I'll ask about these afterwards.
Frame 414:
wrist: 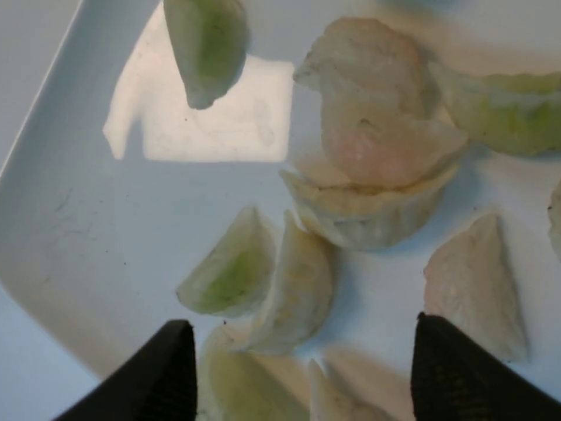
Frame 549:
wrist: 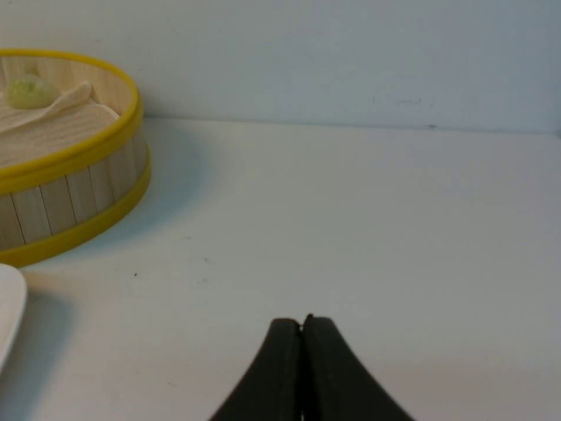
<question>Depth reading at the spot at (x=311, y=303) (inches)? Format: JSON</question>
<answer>{"estimate_in": 13.1}</answer>
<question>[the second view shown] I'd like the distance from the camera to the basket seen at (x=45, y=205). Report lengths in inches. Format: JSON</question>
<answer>{"estimate_in": 13.6}</answer>
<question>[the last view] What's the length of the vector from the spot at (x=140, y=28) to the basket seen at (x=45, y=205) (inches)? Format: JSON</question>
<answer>{"estimate_in": 9.2}</answer>
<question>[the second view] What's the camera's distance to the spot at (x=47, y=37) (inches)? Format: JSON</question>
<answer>{"estimate_in": 20.3}</answer>
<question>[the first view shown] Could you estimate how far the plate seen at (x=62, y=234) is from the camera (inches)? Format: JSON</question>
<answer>{"estimate_in": 9.2}</answer>
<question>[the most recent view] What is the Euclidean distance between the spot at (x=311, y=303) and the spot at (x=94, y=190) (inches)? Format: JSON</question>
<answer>{"estimate_in": 6.7}</answer>
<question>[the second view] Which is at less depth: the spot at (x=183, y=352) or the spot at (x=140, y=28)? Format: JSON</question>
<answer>{"estimate": "spot at (x=183, y=352)"}</answer>
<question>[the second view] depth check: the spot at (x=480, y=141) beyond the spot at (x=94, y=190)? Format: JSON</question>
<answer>{"estimate": true}</answer>
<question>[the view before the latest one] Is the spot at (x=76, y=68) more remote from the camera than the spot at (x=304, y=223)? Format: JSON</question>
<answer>{"estimate": true}</answer>
